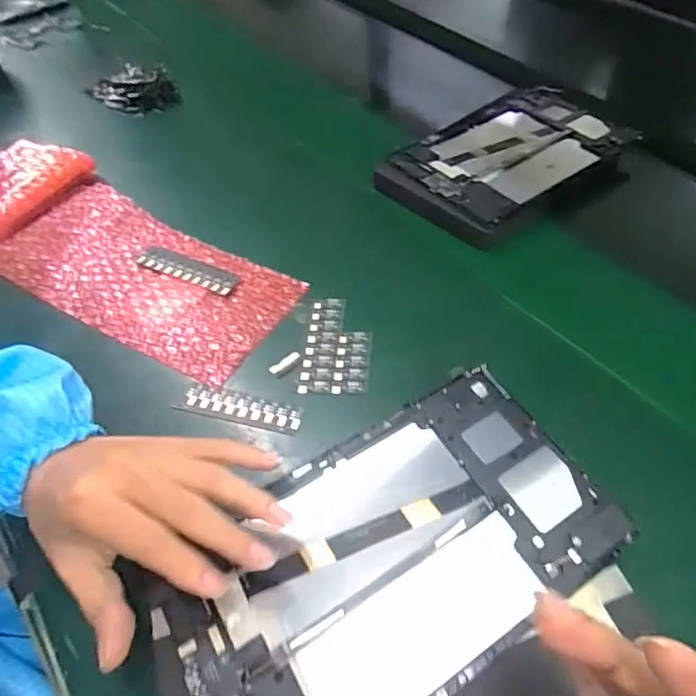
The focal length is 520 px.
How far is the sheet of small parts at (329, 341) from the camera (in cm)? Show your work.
Opposite edges: (332, 297), (332, 395)
True span ≈ 7.6 cm
Span in the image = 395 − 297 = 98 px
Distance from the camera = focal length × true span / span in the image = 520 × 7.6 / 98 = 40.3 cm
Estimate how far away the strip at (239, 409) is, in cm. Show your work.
Opposite edges: (184, 394), (301, 424)
True span ≈ 8.7 cm
Span in the image = √((301 − 184)² + (424 − 394)²) = 121 px
Distance from the camera = focal length × true span / span in the image = 520 × 8.7 / 121 = 37.4 cm
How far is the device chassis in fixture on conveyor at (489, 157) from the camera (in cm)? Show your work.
Opposite edges: (373, 180), (636, 136)
True span ≈ 28.1 cm
Span in the image = √((636 − 373)² + (180 − 136)²) = 267 px
Distance from the camera = focal length × true span / span in the image = 520 × 28.1 / 267 = 54.7 cm
